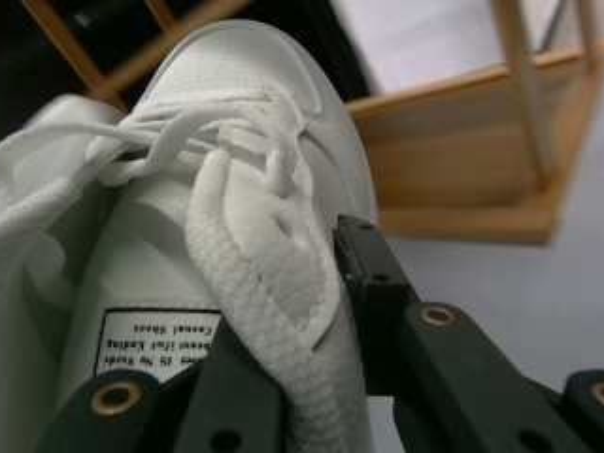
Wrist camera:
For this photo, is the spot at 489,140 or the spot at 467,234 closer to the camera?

The spot at 467,234.

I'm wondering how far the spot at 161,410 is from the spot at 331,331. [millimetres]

29 mm.

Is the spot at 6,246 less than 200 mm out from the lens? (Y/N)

Y.

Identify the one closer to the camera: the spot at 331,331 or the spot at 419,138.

The spot at 331,331.

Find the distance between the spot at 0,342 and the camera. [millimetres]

85 mm.

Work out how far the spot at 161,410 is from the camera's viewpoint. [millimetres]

59 mm.

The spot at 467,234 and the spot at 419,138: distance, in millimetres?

147 mm.

